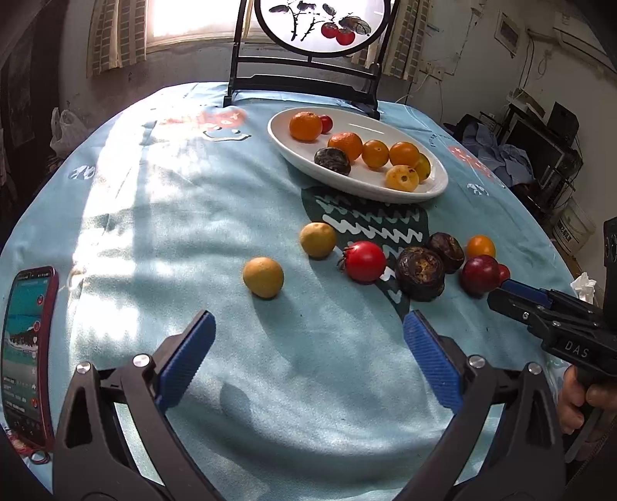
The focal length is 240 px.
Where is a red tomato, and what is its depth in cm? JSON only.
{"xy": [364, 261], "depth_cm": 16.6}
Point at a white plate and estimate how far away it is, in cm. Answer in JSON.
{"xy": [293, 156], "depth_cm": 22.6}
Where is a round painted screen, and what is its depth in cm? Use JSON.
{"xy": [305, 83], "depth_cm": 46.9}
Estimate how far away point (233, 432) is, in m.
0.09
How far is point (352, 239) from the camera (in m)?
0.20
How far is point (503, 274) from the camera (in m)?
0.18
